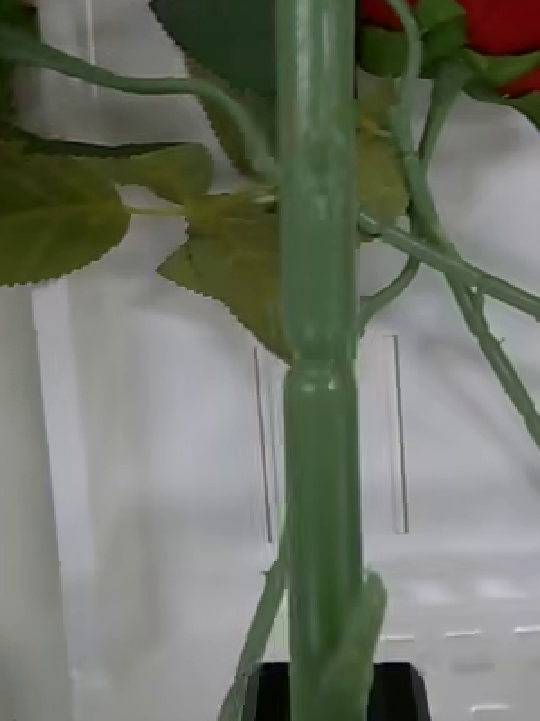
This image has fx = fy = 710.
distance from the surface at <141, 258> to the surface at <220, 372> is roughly 5.0 centimeters
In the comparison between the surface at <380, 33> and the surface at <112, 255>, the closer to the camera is the surface at <380, 33>.
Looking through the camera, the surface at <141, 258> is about 26.0 centimeters away.
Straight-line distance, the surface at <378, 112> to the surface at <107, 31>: 10.8 centimeters.
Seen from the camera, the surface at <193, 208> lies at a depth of 22.8 centimeters.
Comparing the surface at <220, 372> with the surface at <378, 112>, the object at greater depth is the surface at <220, 372>.
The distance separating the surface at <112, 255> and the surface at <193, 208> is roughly 4.6 centimeters.
